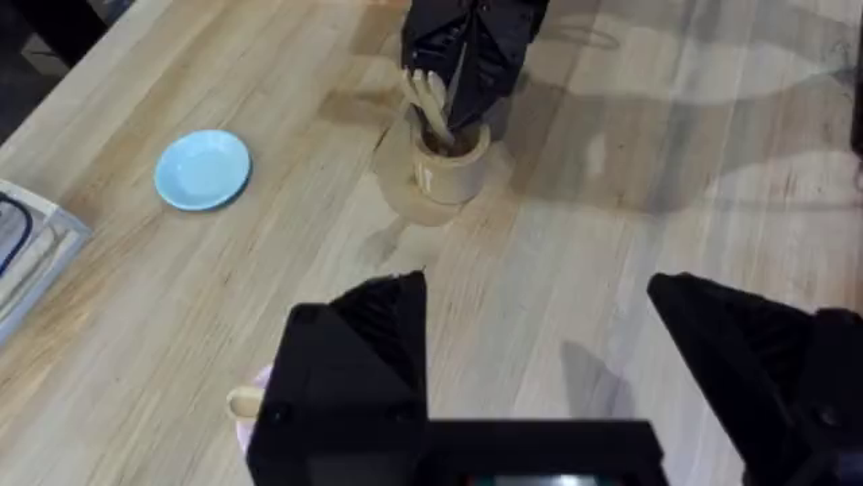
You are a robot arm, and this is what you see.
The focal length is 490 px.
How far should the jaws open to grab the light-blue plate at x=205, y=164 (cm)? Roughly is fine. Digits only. 8
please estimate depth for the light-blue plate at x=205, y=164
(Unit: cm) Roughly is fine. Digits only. 42
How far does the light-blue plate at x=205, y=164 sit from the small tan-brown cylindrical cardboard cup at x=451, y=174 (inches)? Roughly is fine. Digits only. 9
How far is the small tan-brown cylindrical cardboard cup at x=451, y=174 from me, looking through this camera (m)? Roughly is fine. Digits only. 0.37
